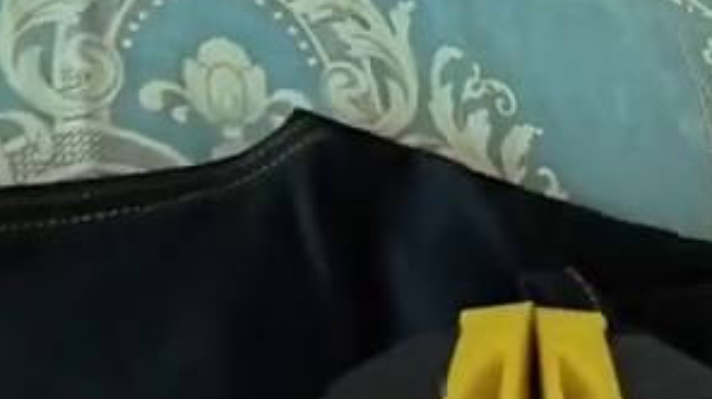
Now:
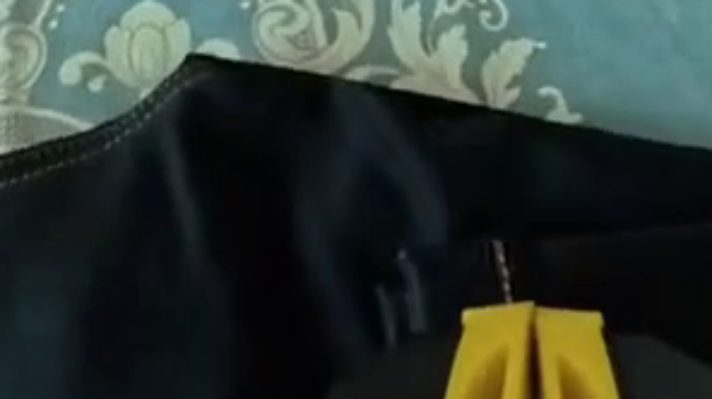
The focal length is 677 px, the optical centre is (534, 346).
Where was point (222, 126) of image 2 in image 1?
[338, 178]
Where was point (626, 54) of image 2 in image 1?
[596, 147]
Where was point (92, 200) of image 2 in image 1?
[232, 235]
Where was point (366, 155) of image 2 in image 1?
[450, 220]
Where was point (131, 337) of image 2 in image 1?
[279, 366]
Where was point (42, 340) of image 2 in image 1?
[193, 365]
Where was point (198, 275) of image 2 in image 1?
[333, 312]
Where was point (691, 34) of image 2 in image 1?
[637, 135]
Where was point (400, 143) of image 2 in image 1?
[475, 213]
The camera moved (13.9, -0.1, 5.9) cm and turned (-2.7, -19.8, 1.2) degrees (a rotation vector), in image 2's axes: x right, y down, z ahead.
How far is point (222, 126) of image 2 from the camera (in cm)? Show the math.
Same point in image 1: (338, 178)
Lens distortion: too large to triangulate
Depth ≈ 24.5 cm
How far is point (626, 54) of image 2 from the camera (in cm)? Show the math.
Same point in image 1: (596, 147)
Lens distortion: too large to triangulate
Depth ≈ 34.7 cm
